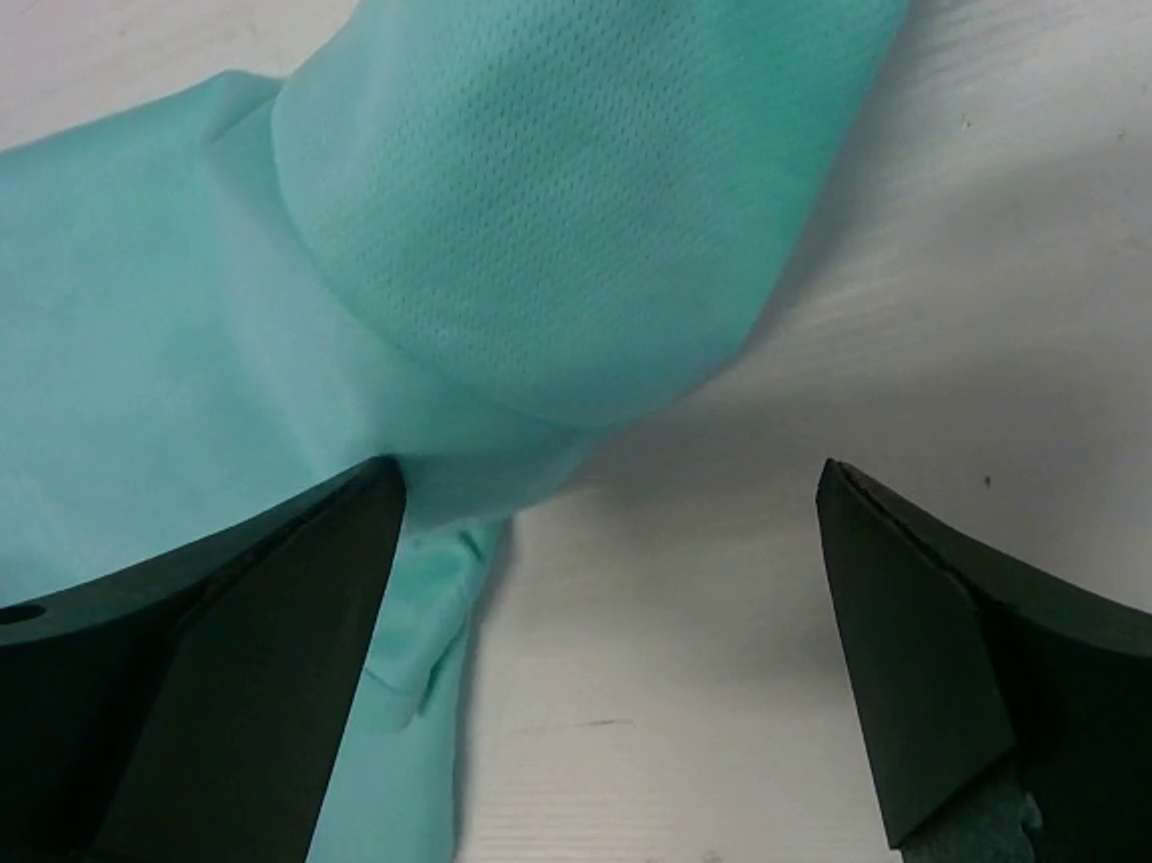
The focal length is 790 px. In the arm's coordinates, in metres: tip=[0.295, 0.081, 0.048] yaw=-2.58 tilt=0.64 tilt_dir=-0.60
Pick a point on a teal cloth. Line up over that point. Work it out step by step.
Teal cloth: at (469, 243)
Going straight down, the gripper lands at: (659, 419)
Offset right in the image ~ -0.018 m
Offset up in the image ~ 0.046 m
Image right, in the arm's axes = (cos(yaw), sin(yaw)) = (cos(-2.58), sin(-2.58)) = (-0.846, -0.533)
Image up, in the arm's axes = (-sin(yaw), cos(yaw)) = (0.533, -0.846)
Move = offset right * image right + offset up * image up = -0.018 * (-0.846, -0.533) + 0.046 * (0.533, -0.846) = (0.040, -0.029) m
Target = tip + move = (0.295, 0.081) + (0.040, -0.029) = (0.335, 0.052) m
Distance to move = sqrt(0.040**2 + (-0.029)**2) = 0.049 m
Already lined up (within 0.02 m)? 0.049 >= 0.02, so no
